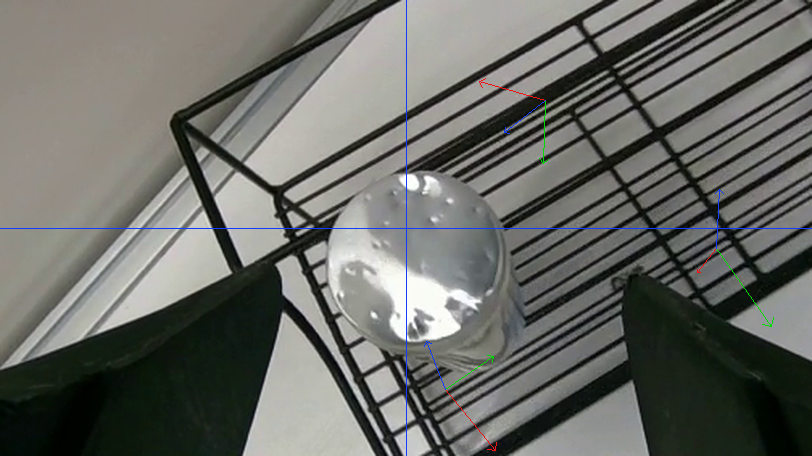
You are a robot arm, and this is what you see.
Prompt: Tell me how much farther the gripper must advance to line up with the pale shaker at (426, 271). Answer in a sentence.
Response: Along the tool axis, the pale shaker at (426, 271) sits beyond the tool tip by 3.1 centimeters.

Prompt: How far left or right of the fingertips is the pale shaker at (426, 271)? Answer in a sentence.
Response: Taken left-right from the claw, the pale shaker at (426, 271) is located 0.9 centimeters to the left.

